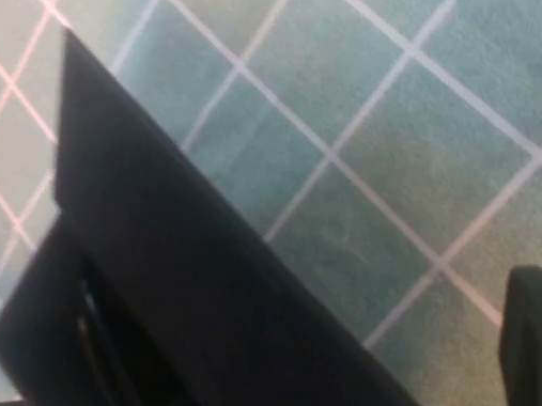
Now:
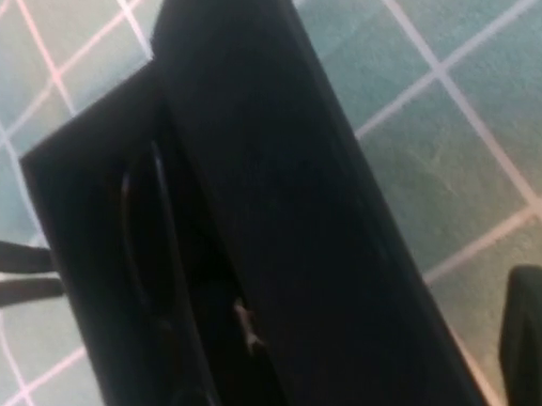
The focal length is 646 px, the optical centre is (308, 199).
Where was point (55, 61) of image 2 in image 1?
[14, 211]
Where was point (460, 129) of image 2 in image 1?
[360, 205]
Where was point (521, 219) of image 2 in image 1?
[429, 278]
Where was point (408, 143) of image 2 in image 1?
[320, 226]
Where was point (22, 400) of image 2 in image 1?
out of view
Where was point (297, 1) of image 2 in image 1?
[202, 117]
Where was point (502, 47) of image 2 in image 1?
[378, 124]
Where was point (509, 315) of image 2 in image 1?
on the gripper
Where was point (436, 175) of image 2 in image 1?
[350, 251]
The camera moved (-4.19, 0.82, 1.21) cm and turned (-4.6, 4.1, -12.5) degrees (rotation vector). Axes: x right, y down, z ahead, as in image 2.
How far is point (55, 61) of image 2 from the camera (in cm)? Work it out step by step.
Match in image 1: (14, 211)
Lens distortion: small
With the camera's turn undone = (14, 211) rotated by (4.6, -4.1, 12.5) degrees = (-35, 87)
Shift in x = -35 − 55 = -90 px
Pixels from centre = -35 − 308 = -343 px
Depth = (focal length × move right − pixels from centre × move ahead) / shift = (646 × (-4.19) − (-343) × 1.21) / (-90) = (-2706.74 − (-415.03)) / (-90) = -2291.71 / (-90) = 25.5 cm
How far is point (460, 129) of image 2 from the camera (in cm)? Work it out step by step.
Match in image 1: (360, 205)
Lens distortion: small
With the camera's turn undone = (360, 205) rotated by (4.6, -4.1, 12.5) degrees = (317, 160)
Shift in x = 317 − 460 = -143 px
Pixels from centre = 317 − 308 = 9 px
Depth = (focal length × move right − pixels from centre × move ahead) / shift = (646 × (-4.19) − 9 × 1.21) / (-143) = (-2706.74 − 10.89) / (-143) = -2717.63 / (-143) = 19.0 cm
